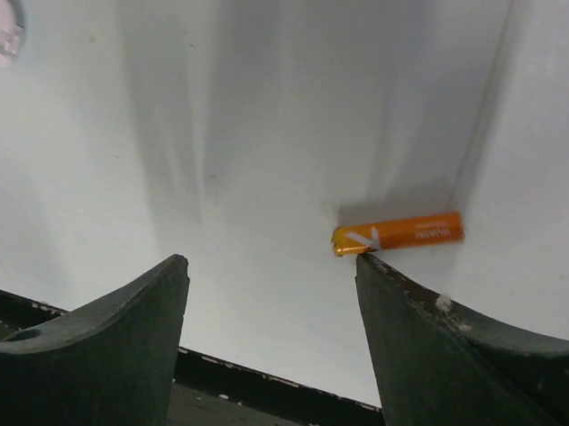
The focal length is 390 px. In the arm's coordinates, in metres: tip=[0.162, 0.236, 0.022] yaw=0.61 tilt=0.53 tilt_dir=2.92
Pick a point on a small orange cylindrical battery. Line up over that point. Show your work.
Small orange cylindrical battery: at (438, 229)
Going straight down, the gripper lands at: (283, 245)
Offset right in the picture ≈ 0.056 m
Offset up in the picture ≈ 0.021 m
Picture right, in the arm's axes = (cos(yaw), sin(yaw)) = (cos(0.61), sin(0.61)) = (0.820, 0.573)
Picture up, in the arm's axes = (-sin(yaw), cos(yaw)) = (-0.573, 0.820)
Move = offset right × picture right + offset up × picture up = 0.056 × (0.820, 0.573) + 0.021 × (-0.573, 0.820) = (0.034, 0.049) m
Target = tip + move = (0.162, 0.236) + (0.034, 0.049) = (0.196, 0.285) m
Length of the move = √(0.034² + 0.049²) = 0.060 m
Lined up to begin with (within 0.02 m)? 0.060 ≥ 0.02, so no
